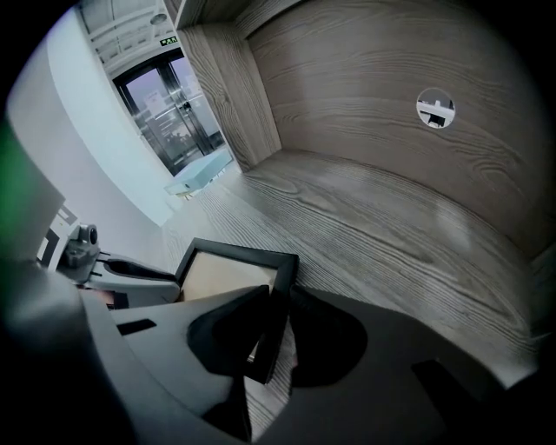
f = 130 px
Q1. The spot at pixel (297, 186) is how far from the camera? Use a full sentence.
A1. Looking through the camera, the spot at pixel (297, 186) is about 21 centimeters away.

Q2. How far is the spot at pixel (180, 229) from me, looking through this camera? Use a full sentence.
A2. Relative to the camera, the spot at pixel (180, 229) sits at a depth of 23 centimeters.

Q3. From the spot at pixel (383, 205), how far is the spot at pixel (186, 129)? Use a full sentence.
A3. A string stretched from the spot at pixel (383, 205) to the spot at pixel (186, 129) would measure 354 centimeters.

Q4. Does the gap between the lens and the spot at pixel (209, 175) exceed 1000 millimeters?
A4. Nope.

